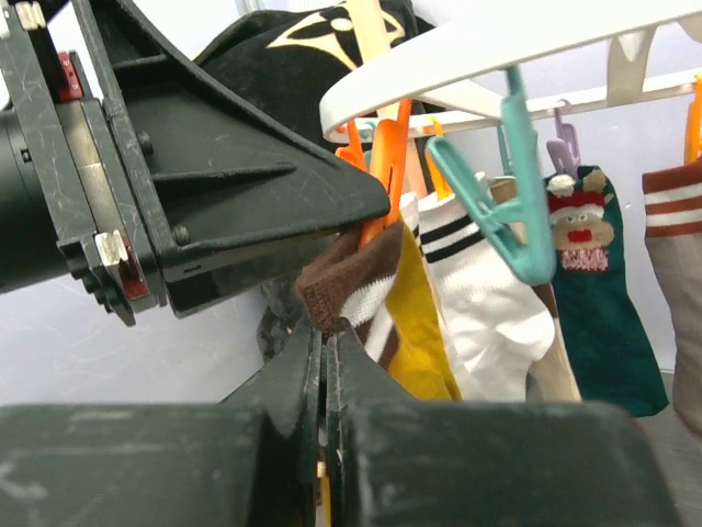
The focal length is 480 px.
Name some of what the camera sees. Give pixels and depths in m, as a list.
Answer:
- white sock (482, 313): 0.411 m
- green sock (591, 296): 0.424 m

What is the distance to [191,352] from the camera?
0.671 m

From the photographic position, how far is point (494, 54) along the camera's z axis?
0.128 meters

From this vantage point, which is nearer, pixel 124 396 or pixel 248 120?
pixel 248 120

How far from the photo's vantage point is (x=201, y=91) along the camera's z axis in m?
0.147

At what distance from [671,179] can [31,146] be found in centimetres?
43.3

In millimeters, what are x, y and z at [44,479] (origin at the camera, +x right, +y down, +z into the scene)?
(-20, 14, 30)

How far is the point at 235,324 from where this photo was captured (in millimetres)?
733

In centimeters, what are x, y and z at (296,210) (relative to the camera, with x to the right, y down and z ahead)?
(-1.7, -1.6, 14.7)

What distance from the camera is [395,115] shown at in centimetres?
19.8

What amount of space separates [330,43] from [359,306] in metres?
0.487

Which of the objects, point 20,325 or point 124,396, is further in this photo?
point 124,396

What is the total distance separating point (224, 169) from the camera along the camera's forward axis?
13.7 centimetres

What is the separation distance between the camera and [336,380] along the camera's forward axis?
0.092 meters

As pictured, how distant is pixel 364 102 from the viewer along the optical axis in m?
0.165

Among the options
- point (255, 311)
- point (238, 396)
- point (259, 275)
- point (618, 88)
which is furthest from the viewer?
point (255, 311)

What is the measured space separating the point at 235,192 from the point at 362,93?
0.058 metres

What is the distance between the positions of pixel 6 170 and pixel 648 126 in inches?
25.36
